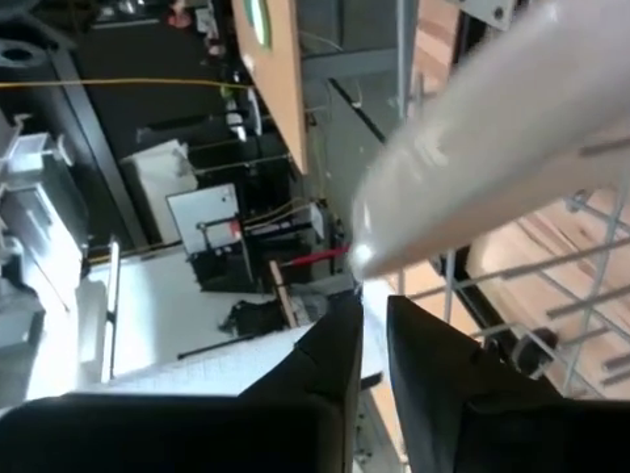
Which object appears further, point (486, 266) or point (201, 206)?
point (201, 206)

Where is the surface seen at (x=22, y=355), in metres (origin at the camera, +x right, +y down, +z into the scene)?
(-2.057, 0.840, 3.073)

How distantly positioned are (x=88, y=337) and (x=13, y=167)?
62.60 inches

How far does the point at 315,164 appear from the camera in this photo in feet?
14.315

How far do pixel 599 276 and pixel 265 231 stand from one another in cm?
413.0

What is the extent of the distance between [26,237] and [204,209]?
59.15 inches

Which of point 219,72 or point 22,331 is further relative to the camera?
point 219,72

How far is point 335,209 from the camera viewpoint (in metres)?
4.043

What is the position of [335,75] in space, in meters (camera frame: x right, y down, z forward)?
(0.096, -0.738, 1.953)

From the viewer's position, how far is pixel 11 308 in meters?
3.209

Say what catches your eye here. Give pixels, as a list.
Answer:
- pale plate [542,118]

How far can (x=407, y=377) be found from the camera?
0.271 feet

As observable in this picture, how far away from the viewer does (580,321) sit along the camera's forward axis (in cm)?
34.1

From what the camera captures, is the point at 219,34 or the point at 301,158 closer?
the point at 301,158

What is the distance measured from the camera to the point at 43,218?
3.896 metres

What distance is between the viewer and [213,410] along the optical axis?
0.115 feet

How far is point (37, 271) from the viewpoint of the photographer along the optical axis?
12.004 ft

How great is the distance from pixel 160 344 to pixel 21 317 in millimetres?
1154
